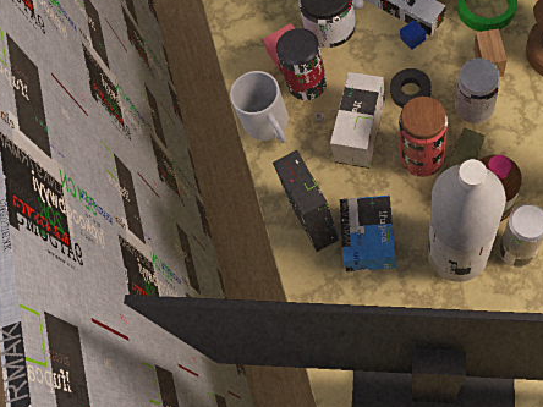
Prompt: The can at column 301, row 64 from the surface at column 294, row 363, distance? Answer in a sentence.
Response: The can at column 301, row 64 and the surface at column 294, row 363 sit about 0.438 meters from each other.

Prompt: The mug at column 256, row 99 from the surface at column 407, row 380, distance? Answer in a sentence.
Response: The mug at column 256, row 99 and the surface at column 407, row 380 sit about 0.504 meters from each other.

Prompt: The monitor at column 445, row 353 from the surface at column 355, row 372, distance? Answer in a sentence.
Response: The monitor at column 445, row 353 and the surface at column 355, row 372 sit about 0.294 meters from each other.

Prompt: The surface at column 409, row 400 from the surface at column 279, row 370, distance? Answer in a sentence.
Response: The surface at column 409, row 400 and the surface at column 279, row 370 sit about 0.686 meters from each other.

Prompt: The surface at column 229, row 199 from the surface at column 43, row 136, distance? Answer in a sentence.
Response: The surface at column 229, row 199 and the surface at column 43, row 136 sit about 0.992 meters from each other.

Prompt: Quick one: depth of the can at column 301, row 64? Answer in a sentence.
Response: The z-distance from the camera to the can at column 301, row 64 is 1.113 meters.

Prompt: which of the monitor at column 445, row 353 and the mug at column 256, row 99 does the camera see from farther away
Answer in a sentence.
Response: Of the monitor at column 445, row 353 and the mug at column 256, row 99, the one with the larger depth is the mug.

Prompt: Along the viewing direction, how far away is the surface at column 43, row 136? Answer in a sentence.
Response: The camera is separated from the surface at column 43, row 136 by 0.868 meters.

